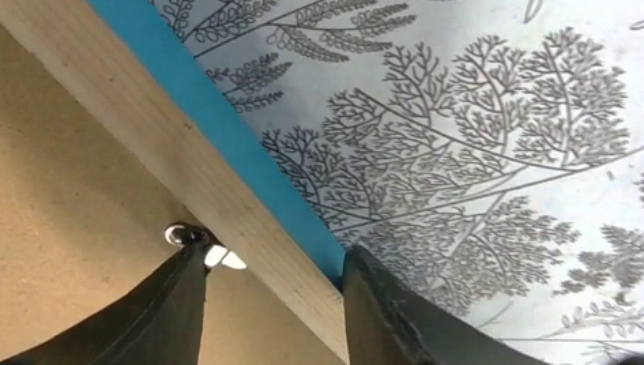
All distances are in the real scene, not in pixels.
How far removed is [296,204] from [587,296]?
115 mm

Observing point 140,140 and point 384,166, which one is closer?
point 140,140

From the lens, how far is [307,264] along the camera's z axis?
0.137 meters

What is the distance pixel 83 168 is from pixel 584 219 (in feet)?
0.444

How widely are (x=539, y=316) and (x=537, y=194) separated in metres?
0.063

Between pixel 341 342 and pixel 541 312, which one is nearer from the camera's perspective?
pixel 341 342

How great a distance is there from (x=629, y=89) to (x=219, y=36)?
0.309ft

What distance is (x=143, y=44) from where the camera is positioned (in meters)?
0.100

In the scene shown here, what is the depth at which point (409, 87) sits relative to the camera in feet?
0.435

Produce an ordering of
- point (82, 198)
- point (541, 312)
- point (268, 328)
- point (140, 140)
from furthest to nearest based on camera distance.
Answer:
point (541, 312), point (268, 328), point (82, 198), point (140, 140)

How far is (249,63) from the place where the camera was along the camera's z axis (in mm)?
123

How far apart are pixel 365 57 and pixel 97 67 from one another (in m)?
0.056

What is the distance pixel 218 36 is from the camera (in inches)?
4.64

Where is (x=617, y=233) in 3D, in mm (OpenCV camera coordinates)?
(86, 15, 179)

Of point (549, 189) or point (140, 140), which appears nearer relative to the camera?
point (140, 140)

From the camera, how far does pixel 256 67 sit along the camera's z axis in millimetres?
124

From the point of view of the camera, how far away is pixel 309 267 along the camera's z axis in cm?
13.9

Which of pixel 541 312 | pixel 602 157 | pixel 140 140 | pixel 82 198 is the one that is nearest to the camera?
pixel 140 140

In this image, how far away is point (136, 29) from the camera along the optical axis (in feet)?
0.328

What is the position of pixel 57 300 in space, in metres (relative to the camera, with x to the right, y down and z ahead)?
(-0.074, 0.033, 0.160)

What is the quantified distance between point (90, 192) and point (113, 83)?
44 mm

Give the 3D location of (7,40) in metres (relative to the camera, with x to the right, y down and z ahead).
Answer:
(-0.059, -0.027, 0.105)

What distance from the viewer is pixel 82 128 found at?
121 mm
